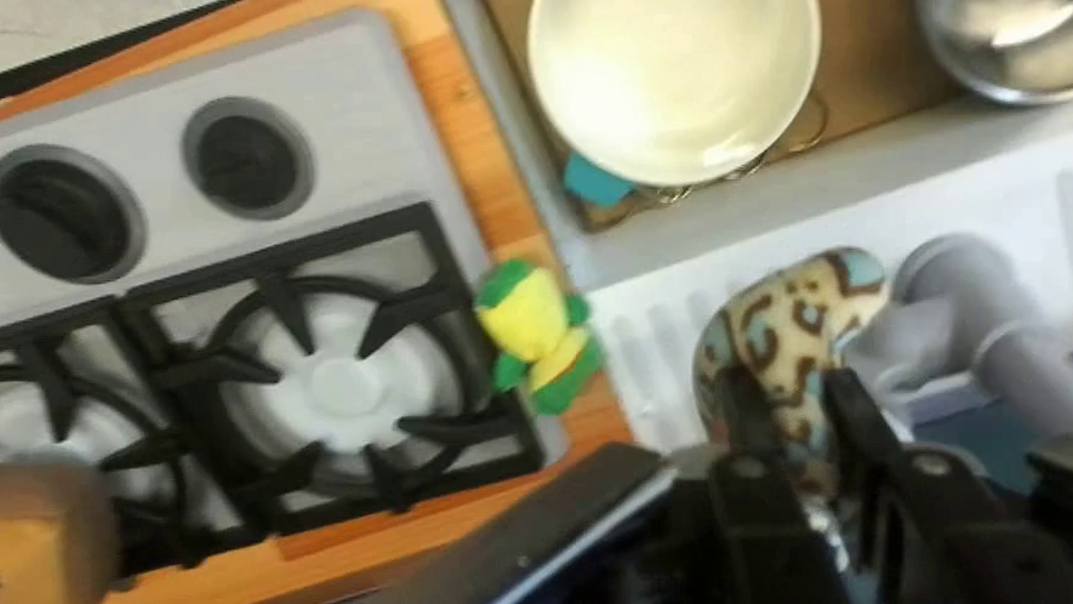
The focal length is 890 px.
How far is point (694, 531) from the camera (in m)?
0.12
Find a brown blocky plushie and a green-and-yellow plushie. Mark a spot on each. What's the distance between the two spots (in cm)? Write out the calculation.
Brown blocky plushie: at (12, 554), depth ~ 34.9 cm
Green-and-yellow plushie: at (537, 336), depth ~ 37.2 cm
Difference across the image ~ 22.0 cm
Depth difference = 37.2 - 34.9 = 2.3 cm
Total distance = sqrt(difference across the image**2 + depth difference**2) = sqrt(22.0**2 + 2.3**2) = 22.1 cm
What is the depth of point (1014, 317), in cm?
34.0
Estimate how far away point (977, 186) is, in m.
0.38
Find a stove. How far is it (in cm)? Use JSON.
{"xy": [363, 81], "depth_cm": 32.9}
